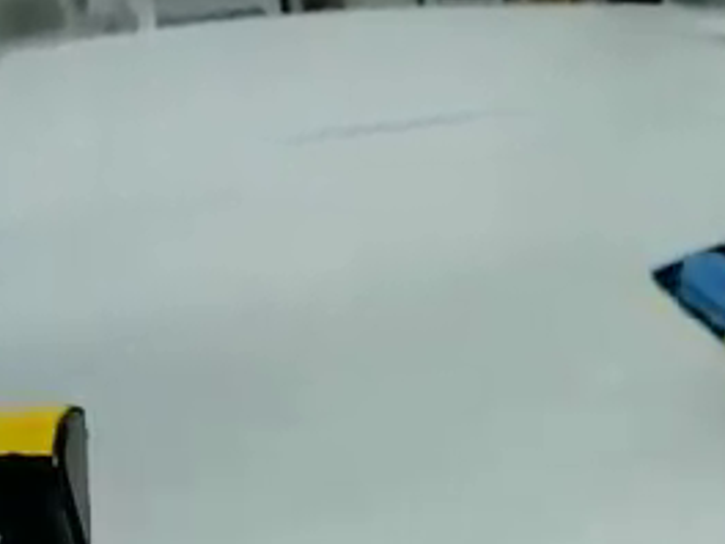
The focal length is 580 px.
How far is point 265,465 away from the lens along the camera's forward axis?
11.01 inches

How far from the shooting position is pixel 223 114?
2.156 feet

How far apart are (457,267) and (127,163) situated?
35.1 centimetres

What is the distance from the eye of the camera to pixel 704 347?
328 millimetres

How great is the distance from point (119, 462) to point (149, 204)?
270 mm

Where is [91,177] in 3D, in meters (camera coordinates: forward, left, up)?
(0.526, 0.269, 0.083)

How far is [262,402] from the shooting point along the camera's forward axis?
31.3cm

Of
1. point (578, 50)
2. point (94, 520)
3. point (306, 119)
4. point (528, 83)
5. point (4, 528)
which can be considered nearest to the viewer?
point (4, 528)

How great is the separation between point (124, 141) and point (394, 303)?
384mm

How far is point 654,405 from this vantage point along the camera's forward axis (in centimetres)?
29.8

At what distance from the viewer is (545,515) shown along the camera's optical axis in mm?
250

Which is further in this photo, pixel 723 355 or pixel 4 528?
pixel 723 355

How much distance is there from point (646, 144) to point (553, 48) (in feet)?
1.34

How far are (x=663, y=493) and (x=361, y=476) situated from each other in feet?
0.49

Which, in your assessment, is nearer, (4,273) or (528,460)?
(528,460)

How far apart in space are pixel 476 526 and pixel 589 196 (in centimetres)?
34.0

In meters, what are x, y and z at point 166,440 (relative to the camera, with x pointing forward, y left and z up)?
(0.288, 0.103, -0.093)

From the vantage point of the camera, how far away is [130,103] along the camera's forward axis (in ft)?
2.26

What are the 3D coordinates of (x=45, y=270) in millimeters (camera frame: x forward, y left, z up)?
(402, 244, -10)

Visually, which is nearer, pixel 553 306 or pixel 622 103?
pixel 553 306

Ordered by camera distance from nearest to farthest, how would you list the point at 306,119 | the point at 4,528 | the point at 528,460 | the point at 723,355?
1. the point at 4,528
2. the point at 528,460
3. the point at 723,355
4. the point at 306,119

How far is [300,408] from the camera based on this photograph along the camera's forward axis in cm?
31.1

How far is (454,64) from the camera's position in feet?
2.66
